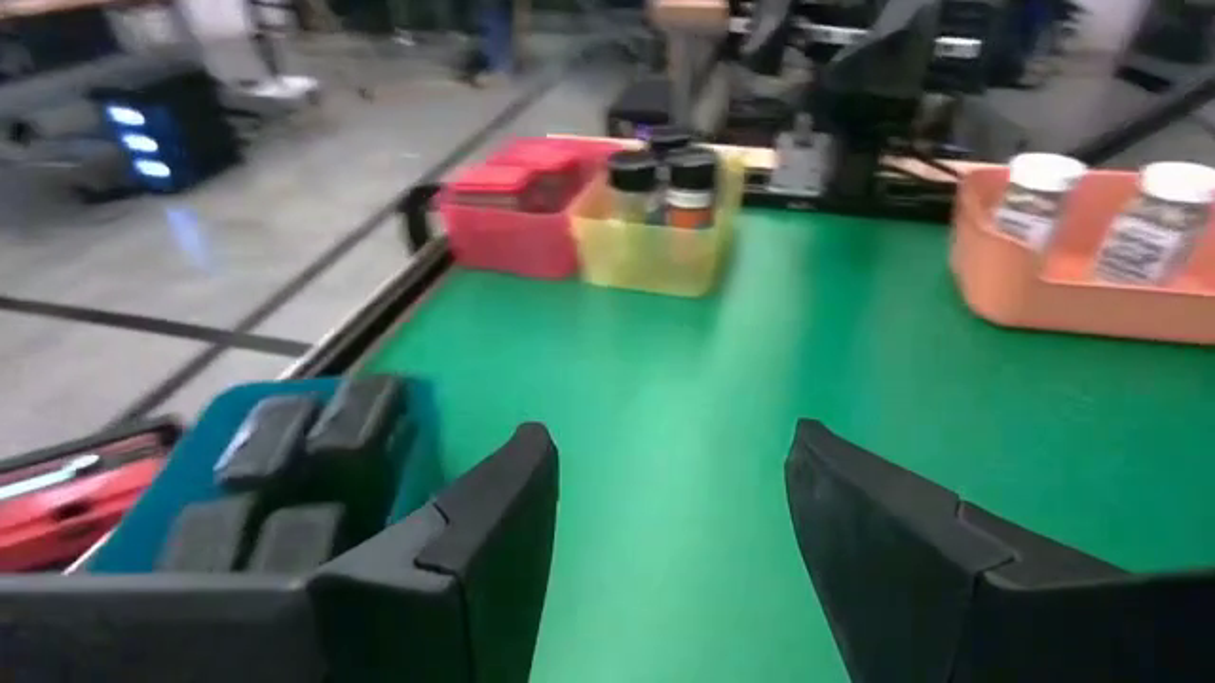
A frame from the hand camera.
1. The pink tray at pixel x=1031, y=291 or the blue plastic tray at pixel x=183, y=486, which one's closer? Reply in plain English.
Looks like the blue plastic tray.
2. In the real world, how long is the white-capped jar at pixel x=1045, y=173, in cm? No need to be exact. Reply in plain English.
I'd say 6 centimetres.
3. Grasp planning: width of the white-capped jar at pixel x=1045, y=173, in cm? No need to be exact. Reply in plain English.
roughly 4 centimetres
